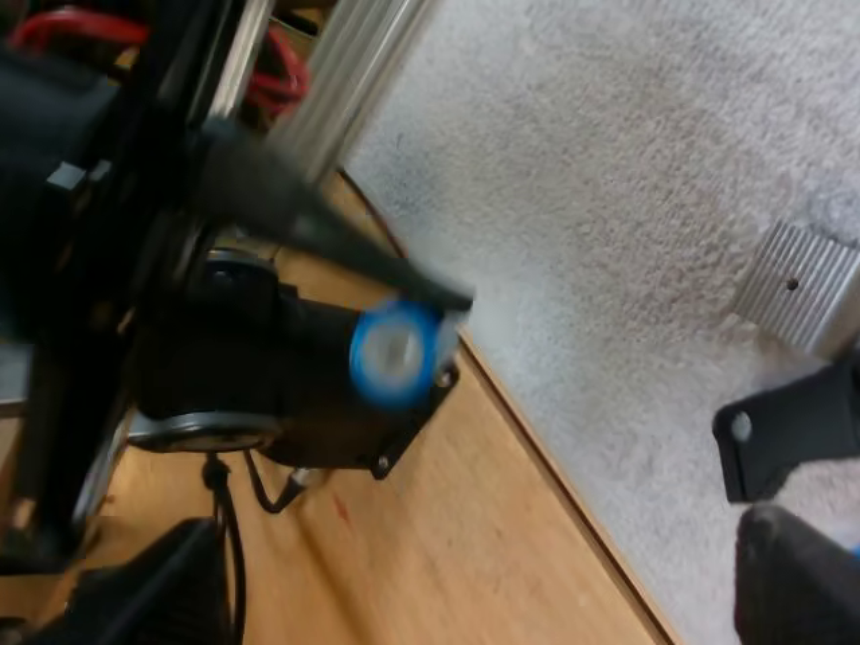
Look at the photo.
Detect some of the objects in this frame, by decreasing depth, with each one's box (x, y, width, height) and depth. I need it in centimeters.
1. ribbed metal block: [267, 0, 168, 184], 56.3 cm
2. black plastic bracket: [259, 364, 201, 116], 45.1 cm
3. black plastic bracket: [712, 352, 148, 151], 32.0 cm
4. ribbed metal block: [732, 223, 128, 136], 30.3 cm

